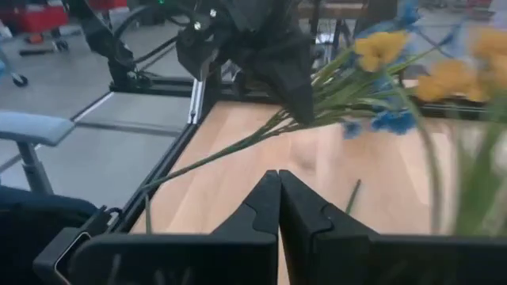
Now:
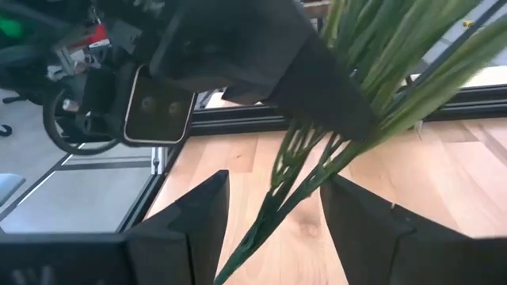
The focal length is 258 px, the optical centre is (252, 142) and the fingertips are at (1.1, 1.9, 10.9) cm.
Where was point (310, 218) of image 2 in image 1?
[309, 165]
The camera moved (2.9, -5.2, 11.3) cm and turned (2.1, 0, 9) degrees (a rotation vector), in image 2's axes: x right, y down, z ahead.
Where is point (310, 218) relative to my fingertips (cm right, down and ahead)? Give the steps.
Same point in image 1: (309, 165)
Lens distortion: small
Corrected for the turn = (309, 165) rotated by (-2.1, 0, -9) degrees = (313, 165)
Shift in y = 165 − 218 = -53 px
Pixels from centre = 165 − 142 = 23 px
Depth = (focal length × move down − pixels from centre × move ahead) ÷ shift = (258 × (-5.2) − 23 × 11.3) ÷ (-53) = (-1341.6 − 259.9) ÷ (-53) = -1601.5 ÷ (-53) = 30.2 cm
Right of the camera ≈ 6.9 cm
Down from the camera ≈ 9.0 cm
Offset = (right, down, depth) − fingertips = (6.9, 9.0, 30.2) − (1.1, 1.9, 10.9) = (5.8, 7.1, 19.3) cm
Would the fingertips close on that exact spot? no
